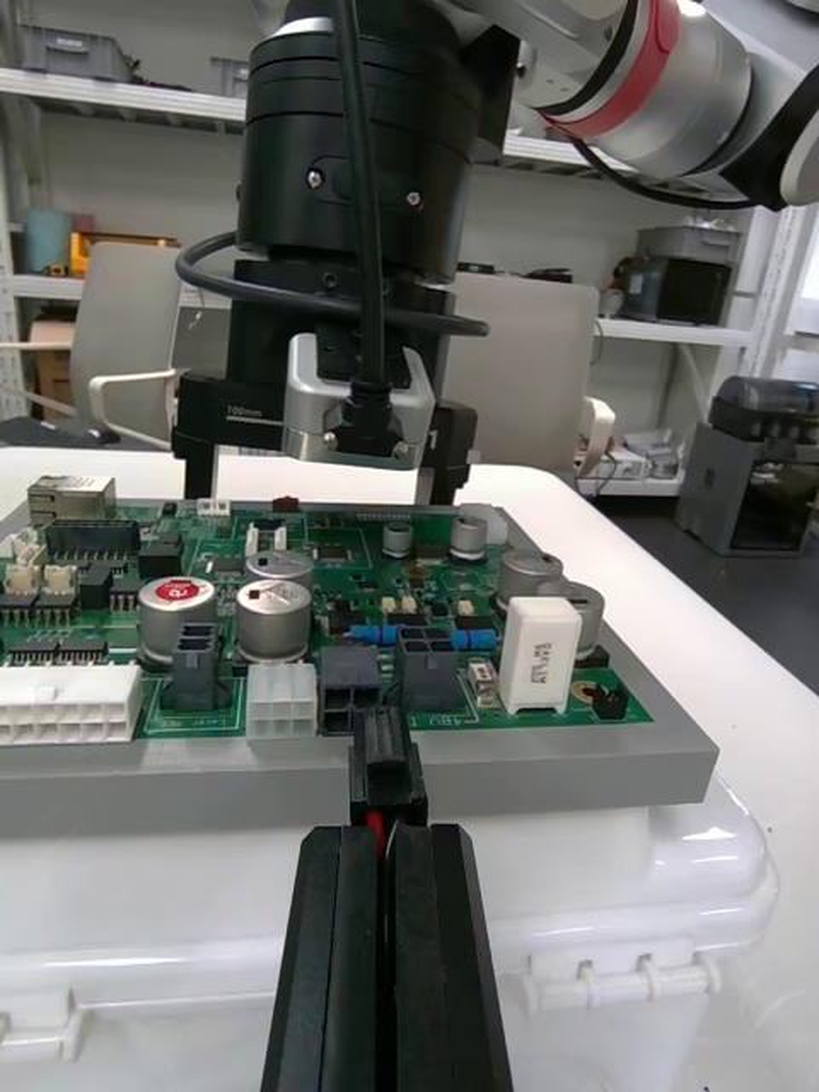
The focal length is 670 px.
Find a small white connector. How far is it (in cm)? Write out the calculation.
Pixel: (101, 703)
Edges: (70, 667), (70, 743)
Apparent size = 743 - 667 = 76 px
Actual size ≈ 1.5 cm
Depth = focal length × actual size / apparent size = 670 × 1.5 / 76 = 13.2 cm
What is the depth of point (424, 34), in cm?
21.6
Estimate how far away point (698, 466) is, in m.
2.804
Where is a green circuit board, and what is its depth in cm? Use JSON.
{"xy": [350, 567], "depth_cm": 21.4}
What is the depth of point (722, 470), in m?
2.669
